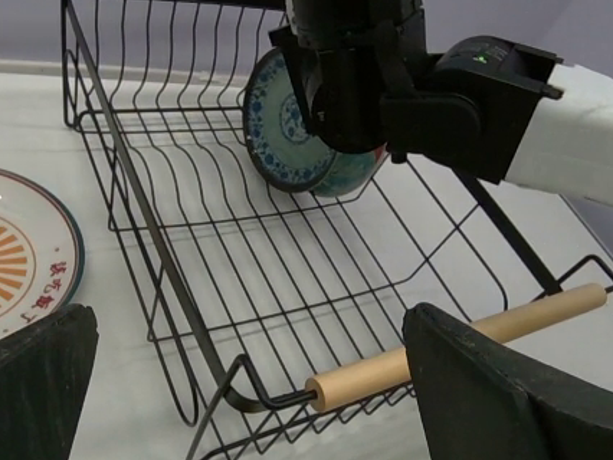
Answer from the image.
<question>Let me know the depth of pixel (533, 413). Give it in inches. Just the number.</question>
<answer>3.2</answer>
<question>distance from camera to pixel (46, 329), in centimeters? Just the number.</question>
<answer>11.7</answer>
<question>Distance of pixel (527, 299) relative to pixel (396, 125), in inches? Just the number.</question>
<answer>17.4</answer>
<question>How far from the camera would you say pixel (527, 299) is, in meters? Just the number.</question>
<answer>0.684</answer>
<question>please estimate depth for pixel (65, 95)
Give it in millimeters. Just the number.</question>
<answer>577</answer>
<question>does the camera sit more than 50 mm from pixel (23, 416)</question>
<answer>yep</answer>
